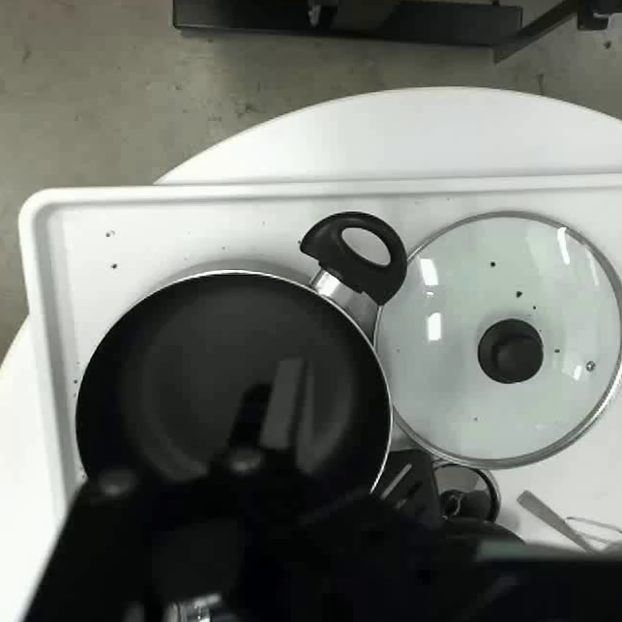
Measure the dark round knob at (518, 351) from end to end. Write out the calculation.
Real size ≈ 6.0 cm
Opposite edges: (478, 351), (543, 351)
Apparent size = 543 - 478 = 65 px
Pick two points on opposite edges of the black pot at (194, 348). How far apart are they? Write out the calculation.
Real size ≈ 22.7 cm
Opposite edges: (103, 338), (374, 353)
Apparent size = sqrt((374 - 103)^2 + (353 - 338)^2) = 271 px
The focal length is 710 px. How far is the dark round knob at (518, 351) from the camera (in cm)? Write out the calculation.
Depth = focal length * real size / apparent size = 710 * 6.0 / 65 = 65.5 cm
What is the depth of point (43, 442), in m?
0.67
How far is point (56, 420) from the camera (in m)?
0.65
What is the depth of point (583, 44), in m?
1.46
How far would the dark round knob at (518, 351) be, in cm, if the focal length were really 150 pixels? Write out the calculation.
Depth = focal length * real size / apparent size = 150 * 6.0 / 65 = 13.8 cm
